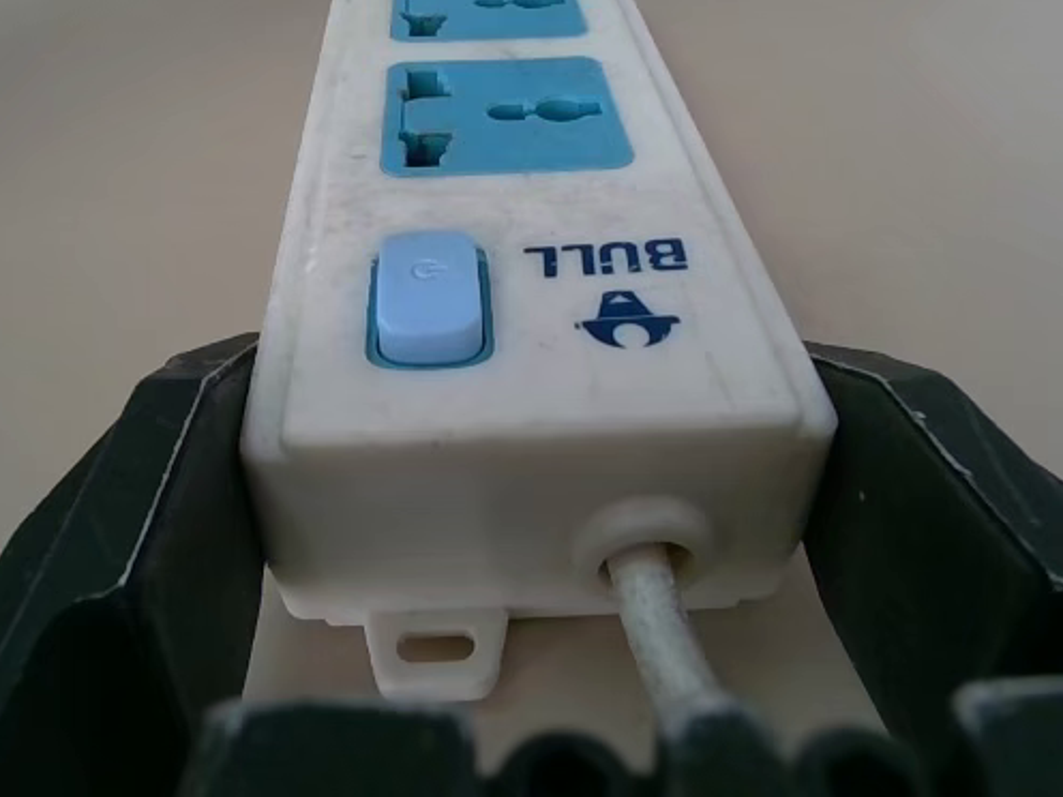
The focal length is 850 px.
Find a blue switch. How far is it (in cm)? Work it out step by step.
Pixel: (425, 305)
Edges: (371, 299), (489, 299)
Apparent span = 489 − 371 = 118 px
Physical span ≈ 1.2 cm
Depth = focal length × physical span / apparent span = 850 × 1.2 / 118 = 8.6 cm
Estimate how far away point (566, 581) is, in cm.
8.6
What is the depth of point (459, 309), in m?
0.083
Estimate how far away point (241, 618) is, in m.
0.076
